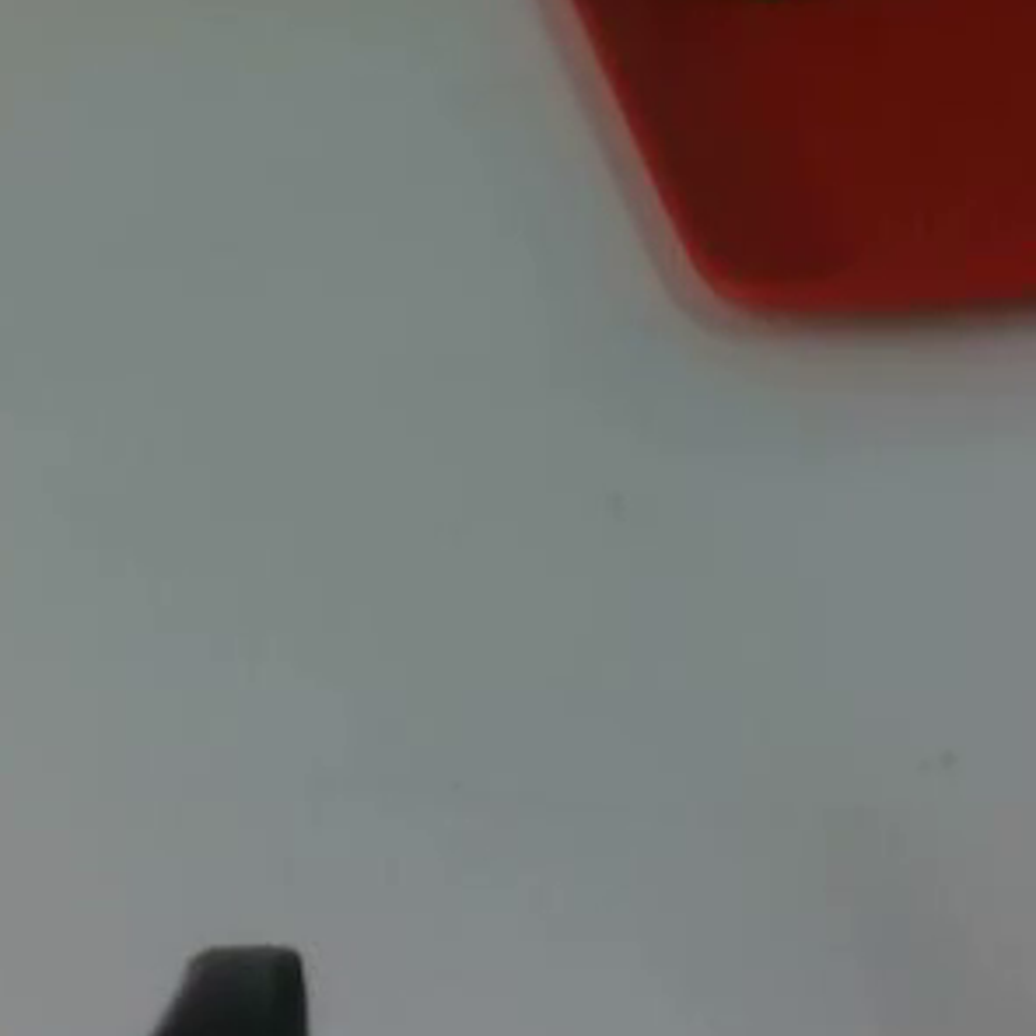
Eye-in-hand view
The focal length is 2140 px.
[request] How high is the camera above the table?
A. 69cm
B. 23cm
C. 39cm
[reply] C. 39cm
